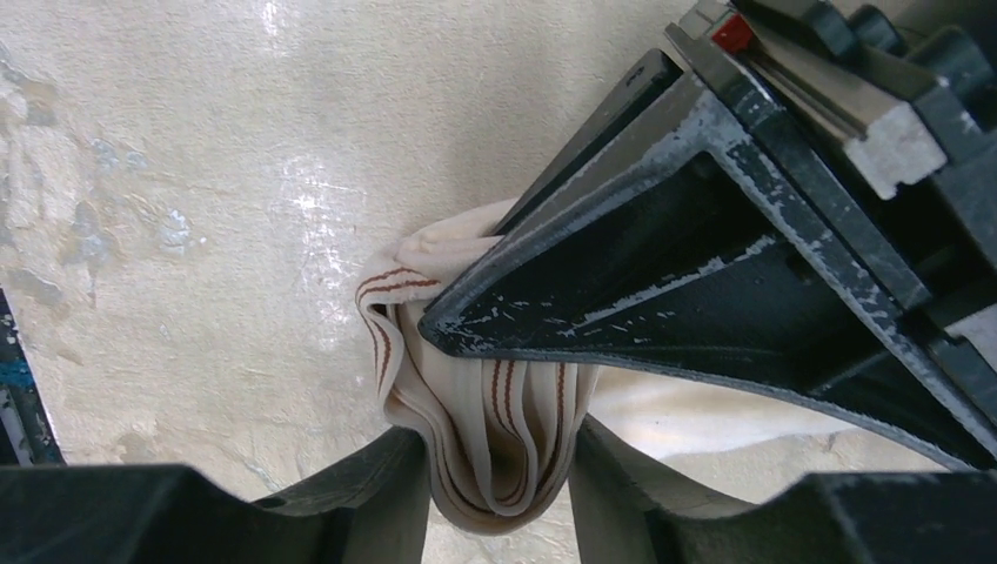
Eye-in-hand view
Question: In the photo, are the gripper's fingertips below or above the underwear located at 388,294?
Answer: below

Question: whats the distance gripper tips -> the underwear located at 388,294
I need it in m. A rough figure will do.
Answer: approx 0.05m

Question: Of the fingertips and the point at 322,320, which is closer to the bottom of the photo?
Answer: the fingertips

